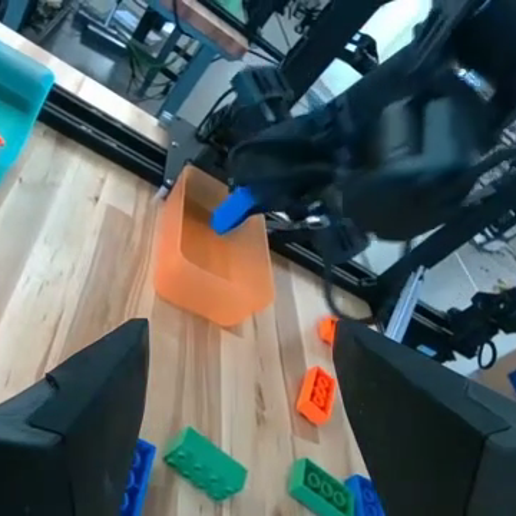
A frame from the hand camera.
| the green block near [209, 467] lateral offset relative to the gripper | Left: 1 centimeter |
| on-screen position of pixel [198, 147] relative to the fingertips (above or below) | Above |
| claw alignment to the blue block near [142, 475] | Left: 6 centimeters / down: 21 centimeters |
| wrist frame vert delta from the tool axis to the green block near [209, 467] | Down: 23 centimeters |
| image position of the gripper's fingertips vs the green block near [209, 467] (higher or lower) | Higher |
